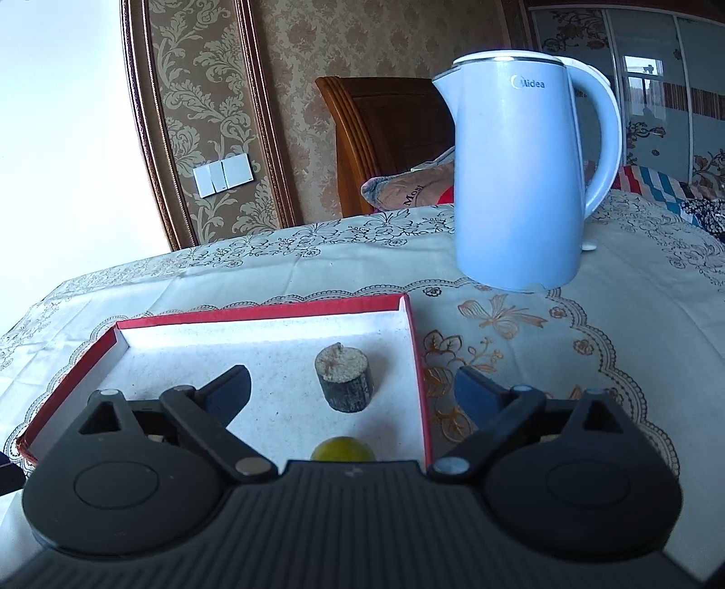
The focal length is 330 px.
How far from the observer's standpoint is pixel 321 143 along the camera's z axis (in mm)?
1146

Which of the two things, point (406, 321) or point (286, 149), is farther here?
point (286, 149)

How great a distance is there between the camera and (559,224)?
10.93 inches

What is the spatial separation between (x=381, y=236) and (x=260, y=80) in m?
0.761

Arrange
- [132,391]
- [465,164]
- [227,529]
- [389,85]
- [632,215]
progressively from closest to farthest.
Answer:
[227,529] < [132,391] < [465,164] < [632,215] < [389,85]

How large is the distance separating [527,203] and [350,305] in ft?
0.616

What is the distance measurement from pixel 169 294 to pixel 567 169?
513mm

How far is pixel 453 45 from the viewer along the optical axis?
151.2 centimetres

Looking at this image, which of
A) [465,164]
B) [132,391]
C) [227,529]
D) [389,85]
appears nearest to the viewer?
[227,529]

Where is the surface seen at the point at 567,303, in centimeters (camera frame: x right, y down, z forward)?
(20.4, 1.6, 27.2)

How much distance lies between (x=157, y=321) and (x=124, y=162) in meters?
0.699

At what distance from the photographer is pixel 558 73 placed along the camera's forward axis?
8.62 inches

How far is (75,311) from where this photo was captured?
45.2 cm

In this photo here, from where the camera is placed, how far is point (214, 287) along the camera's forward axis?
1.412ft

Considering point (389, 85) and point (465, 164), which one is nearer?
point (465, 164)

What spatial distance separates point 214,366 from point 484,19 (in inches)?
101.43

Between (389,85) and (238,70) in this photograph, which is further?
(389,85)

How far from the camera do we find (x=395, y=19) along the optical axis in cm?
120.5

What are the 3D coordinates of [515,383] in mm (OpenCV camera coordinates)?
(113, 67, 207)

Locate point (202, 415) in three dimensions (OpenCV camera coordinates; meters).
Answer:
(-0.037, 0.032, 0.074)

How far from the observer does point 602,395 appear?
6.9 centimetres

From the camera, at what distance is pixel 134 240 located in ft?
2.662

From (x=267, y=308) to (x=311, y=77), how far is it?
42.64 inches
